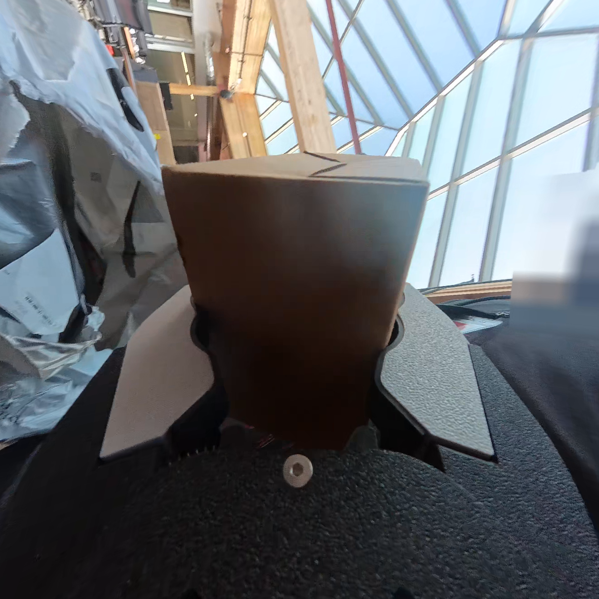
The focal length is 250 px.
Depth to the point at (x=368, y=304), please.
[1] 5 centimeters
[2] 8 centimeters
2

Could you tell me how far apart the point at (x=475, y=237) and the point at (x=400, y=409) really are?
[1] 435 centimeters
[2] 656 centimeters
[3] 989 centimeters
1

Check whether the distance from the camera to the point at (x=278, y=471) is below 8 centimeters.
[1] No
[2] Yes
2

